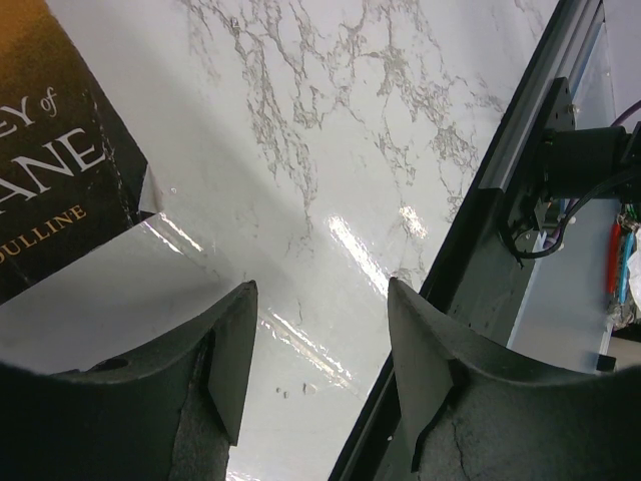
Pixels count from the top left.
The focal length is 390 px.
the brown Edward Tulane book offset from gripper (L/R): left by 5.5 centimetres
